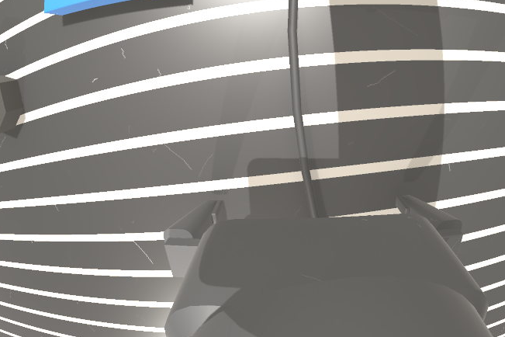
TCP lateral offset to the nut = 7.0 in to the left
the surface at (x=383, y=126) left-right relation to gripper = right
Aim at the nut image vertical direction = up
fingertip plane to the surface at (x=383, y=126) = 0.2 in
